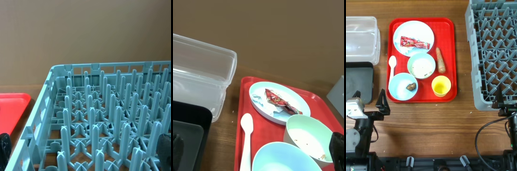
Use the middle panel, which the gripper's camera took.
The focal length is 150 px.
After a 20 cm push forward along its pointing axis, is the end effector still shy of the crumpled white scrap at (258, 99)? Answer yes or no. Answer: Yes.
